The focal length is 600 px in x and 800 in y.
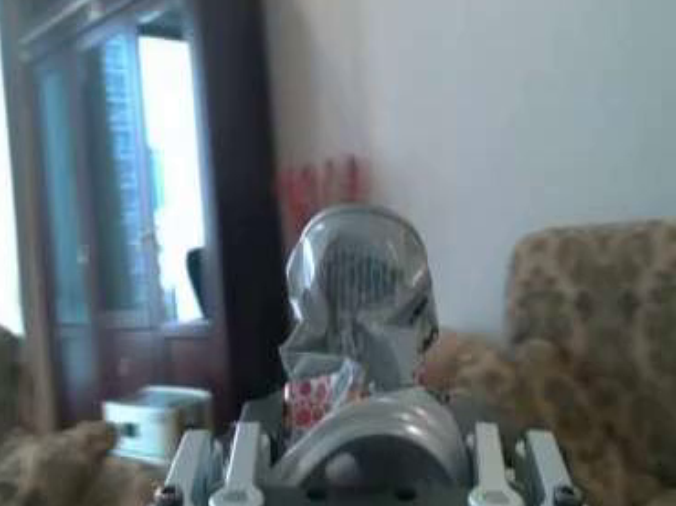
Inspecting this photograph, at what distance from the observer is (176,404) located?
224.0 centimetres

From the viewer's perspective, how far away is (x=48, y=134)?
133.22 inches

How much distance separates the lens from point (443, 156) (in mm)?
2316

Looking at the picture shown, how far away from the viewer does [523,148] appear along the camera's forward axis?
2.126 metres

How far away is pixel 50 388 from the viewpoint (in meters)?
3.408

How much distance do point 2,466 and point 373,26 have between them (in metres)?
1.807

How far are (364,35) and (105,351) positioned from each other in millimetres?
1809

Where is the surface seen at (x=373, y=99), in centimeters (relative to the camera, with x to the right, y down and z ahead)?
(15.0, -48.6, 248.5)

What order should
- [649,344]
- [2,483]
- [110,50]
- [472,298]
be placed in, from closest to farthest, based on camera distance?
[2,483] → [649,344] → [472,298] → [110,50]

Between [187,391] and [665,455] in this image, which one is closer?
[665,455]

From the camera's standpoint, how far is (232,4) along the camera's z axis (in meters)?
2.646

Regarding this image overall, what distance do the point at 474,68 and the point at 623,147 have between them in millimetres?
565

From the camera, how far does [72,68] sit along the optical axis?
315.4 centimetres

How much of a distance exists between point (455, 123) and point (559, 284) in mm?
694

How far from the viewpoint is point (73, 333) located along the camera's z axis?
3.268 meters

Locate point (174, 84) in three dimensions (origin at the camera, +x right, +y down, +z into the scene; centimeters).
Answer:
(-73.5, -57.0, 263.3)

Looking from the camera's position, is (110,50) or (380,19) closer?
(380,19)

